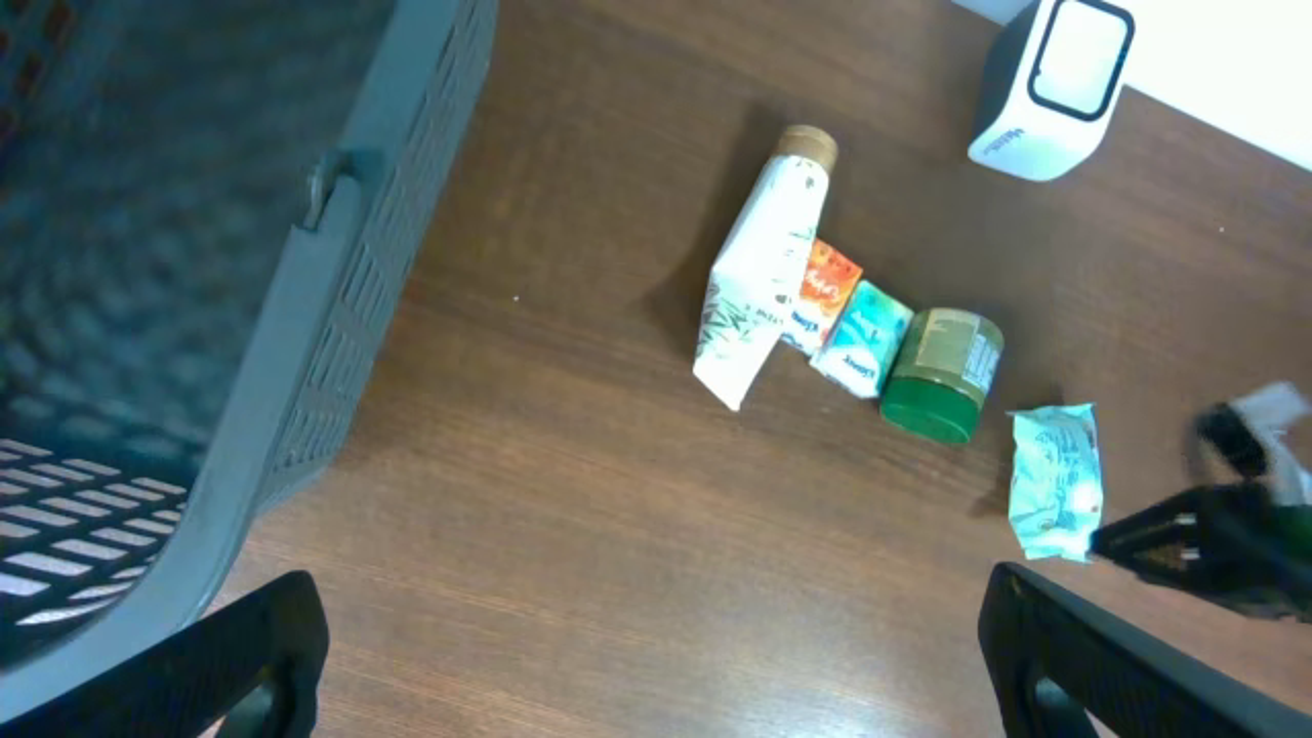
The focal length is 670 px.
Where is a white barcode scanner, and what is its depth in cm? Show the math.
Location: (1054, 68)
Edges: (984, 72), (1116, 101)
Apparent span = √((1116 - 984)² + (101 - 72)²) = 135 px
True span ≈ 10.4 cm
Distance from the camera = focal length × true span / apparent span = 670 × 10.4 / 135 = 51.6 cm
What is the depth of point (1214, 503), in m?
0.397
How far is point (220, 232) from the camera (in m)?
0.410
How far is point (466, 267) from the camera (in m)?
0.466
